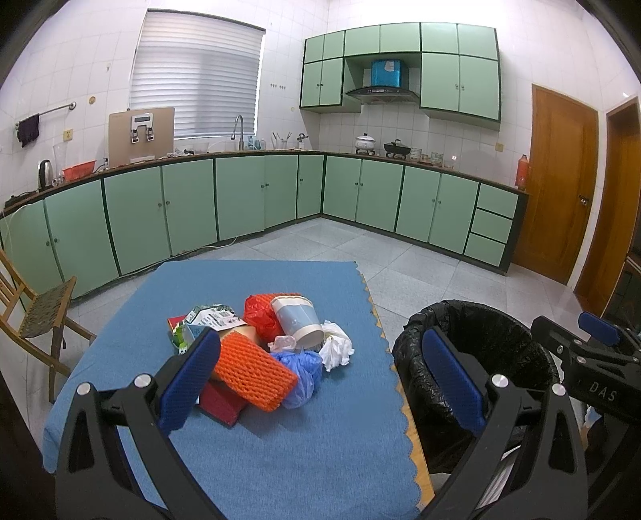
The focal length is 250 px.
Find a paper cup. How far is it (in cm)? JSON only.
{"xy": [299, 320], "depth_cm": 34.6}
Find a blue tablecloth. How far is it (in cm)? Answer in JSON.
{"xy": [281, 460], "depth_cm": 21.1}
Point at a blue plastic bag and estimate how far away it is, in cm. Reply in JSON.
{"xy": [303, 372], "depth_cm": 28.0}
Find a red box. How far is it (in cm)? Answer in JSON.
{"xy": [220, 404], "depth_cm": 26.5}
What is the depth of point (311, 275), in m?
0.597
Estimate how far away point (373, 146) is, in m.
2.498
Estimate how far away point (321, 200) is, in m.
2.829
